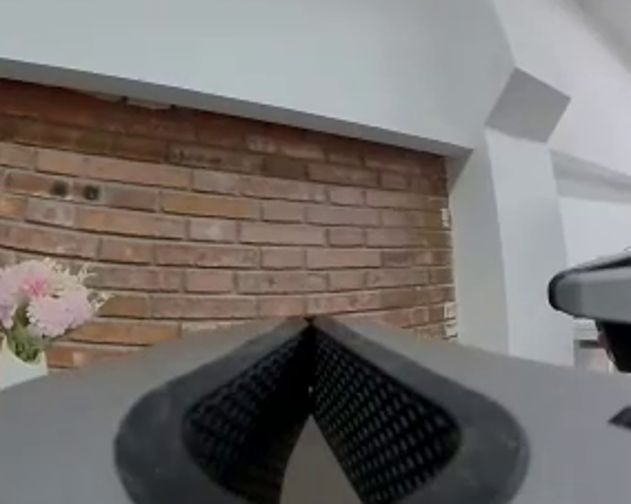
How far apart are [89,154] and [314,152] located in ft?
1.952

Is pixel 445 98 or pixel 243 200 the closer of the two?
pixel 243 200

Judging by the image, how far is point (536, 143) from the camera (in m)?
1.100

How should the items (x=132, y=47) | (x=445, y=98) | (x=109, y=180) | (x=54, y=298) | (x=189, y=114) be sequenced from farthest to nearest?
(x=445, y=98) > (x=189, y=114) > (x=109, y=180) > (x=132, y=47) > (x=54, y=298)

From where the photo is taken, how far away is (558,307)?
0.192m

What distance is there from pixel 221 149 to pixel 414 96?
2.017 ft

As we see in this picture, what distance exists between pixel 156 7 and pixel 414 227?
98.5 cm

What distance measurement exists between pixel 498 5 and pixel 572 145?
2.791ft

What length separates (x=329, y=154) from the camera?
95.0cm

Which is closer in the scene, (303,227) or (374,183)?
(303,227)

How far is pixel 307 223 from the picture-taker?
91.4 cm

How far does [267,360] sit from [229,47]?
31.41 inches

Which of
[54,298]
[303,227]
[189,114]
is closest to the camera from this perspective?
[54,298]

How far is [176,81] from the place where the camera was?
62.8 cm

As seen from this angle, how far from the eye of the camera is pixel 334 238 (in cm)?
94.8

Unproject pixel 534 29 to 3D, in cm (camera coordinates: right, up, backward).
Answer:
(85.7, 78.3, -93.6)

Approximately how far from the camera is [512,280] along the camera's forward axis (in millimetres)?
979

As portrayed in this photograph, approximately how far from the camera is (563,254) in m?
1.101

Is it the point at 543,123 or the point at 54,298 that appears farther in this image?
the point at 543,123

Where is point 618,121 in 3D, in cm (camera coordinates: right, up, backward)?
(214.2, 75.0, -173.4)

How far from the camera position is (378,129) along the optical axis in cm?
88.0

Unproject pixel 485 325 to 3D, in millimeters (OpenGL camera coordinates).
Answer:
(532, -253, -1037)

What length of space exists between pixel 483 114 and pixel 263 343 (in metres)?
1.141
